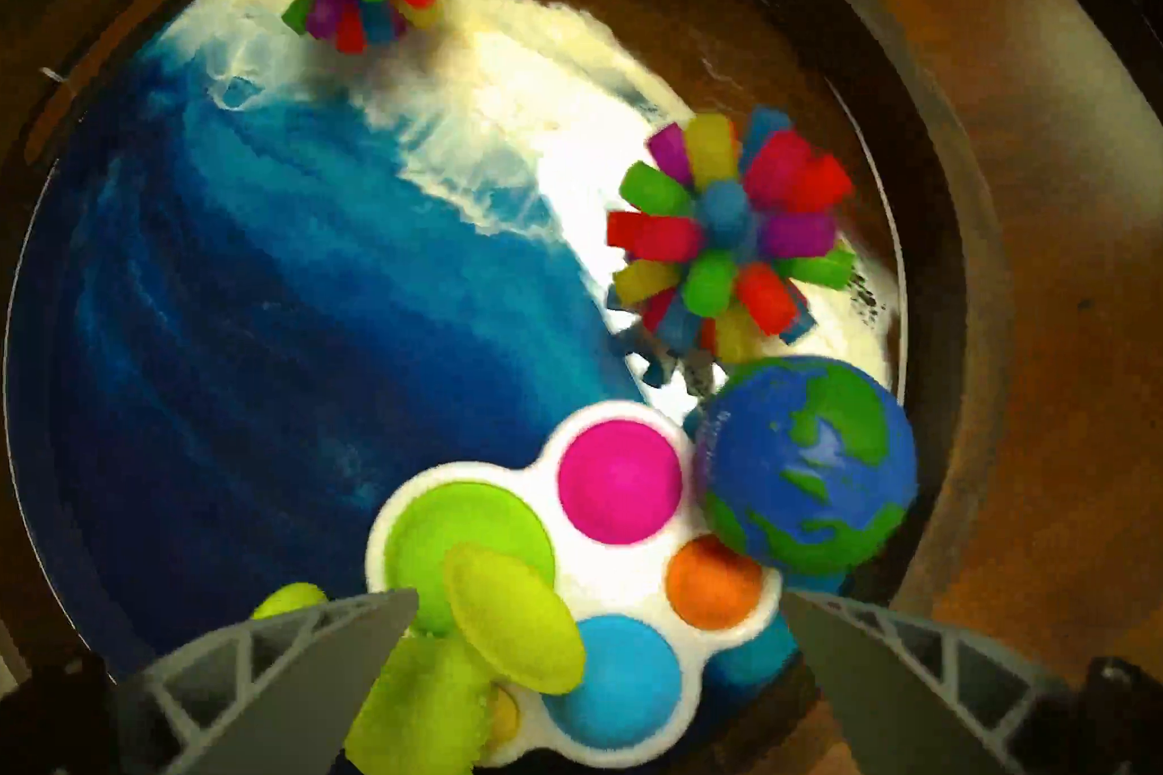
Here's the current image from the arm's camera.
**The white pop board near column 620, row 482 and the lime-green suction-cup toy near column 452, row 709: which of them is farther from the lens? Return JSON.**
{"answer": "white pop board"}

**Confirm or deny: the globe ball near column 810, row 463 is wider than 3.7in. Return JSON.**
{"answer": false}

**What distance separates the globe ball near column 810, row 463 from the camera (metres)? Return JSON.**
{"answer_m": 0.133}

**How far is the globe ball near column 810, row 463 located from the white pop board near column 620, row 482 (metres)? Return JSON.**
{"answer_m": 0.070}

